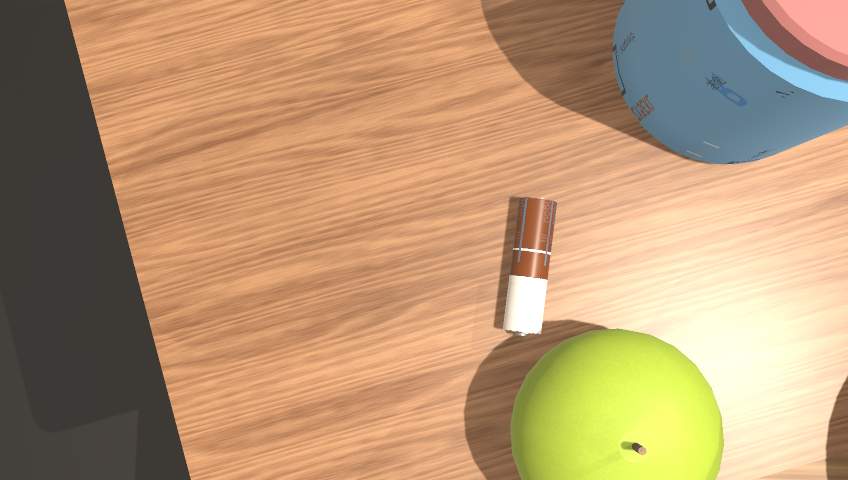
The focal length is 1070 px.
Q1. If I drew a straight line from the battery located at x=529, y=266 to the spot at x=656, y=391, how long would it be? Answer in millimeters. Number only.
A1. 73

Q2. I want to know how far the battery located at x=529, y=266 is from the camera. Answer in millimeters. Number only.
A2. 395

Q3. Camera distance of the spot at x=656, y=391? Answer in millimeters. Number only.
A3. 344

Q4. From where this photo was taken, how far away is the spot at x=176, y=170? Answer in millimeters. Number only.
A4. 409

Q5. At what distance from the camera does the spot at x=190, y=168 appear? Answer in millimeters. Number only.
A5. 409

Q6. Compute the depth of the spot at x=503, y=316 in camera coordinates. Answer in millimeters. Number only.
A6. 408

